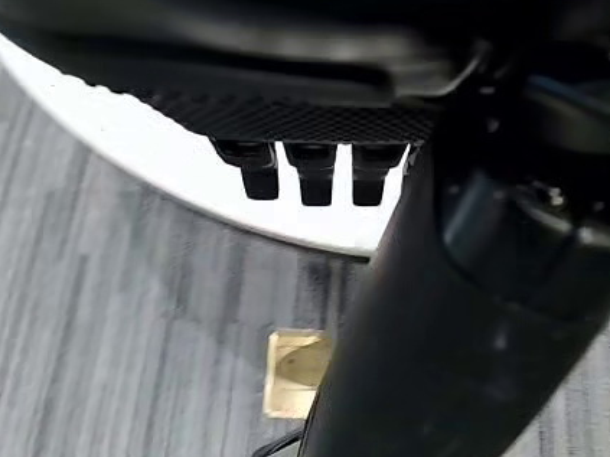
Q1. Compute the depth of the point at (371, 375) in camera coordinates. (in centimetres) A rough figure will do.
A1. 6 centimetres, roughly.

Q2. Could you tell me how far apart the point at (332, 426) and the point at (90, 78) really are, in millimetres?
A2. roughly 63 millimetres

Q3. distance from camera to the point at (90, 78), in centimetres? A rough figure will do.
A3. Maybe 6 centimetres.

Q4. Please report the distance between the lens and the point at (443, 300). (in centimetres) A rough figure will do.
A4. I'd say 5 centimetres.

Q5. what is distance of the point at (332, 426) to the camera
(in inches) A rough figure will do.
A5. 3 inches or so.

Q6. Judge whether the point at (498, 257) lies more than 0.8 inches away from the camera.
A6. yes

